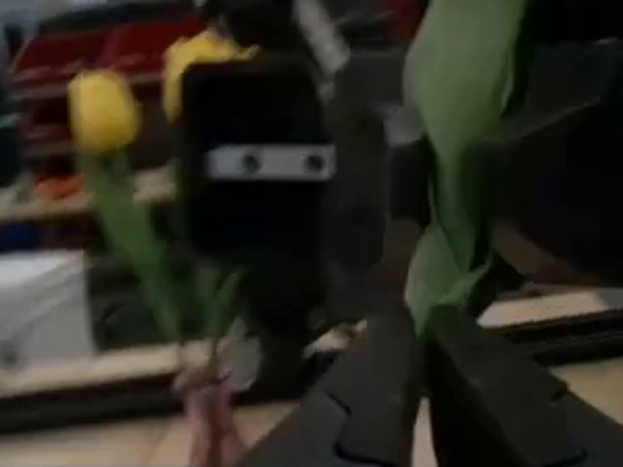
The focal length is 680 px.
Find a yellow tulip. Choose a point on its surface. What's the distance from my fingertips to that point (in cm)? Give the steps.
Where the fingertips would meet: pixel (433, 338), depth: about 11.0 cm
Yellow tulip: pixel (105, 113), depth: about 39.6 cm
Forward = object depth - fingertip depth = 39.6 - 11.0 = 28.6 cm
Right of the fingertips: about -16.7 cm
Down from the fingertips: about -8.2 cm
Distance = sqrt(forward^2 + right^2 + down^2) = sqrt(28.6^2 + (-16.7)^2 + (-8.2)^2) = 34.1 cm
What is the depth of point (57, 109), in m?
3.614
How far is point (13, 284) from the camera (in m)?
2.173
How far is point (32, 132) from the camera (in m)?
3.638
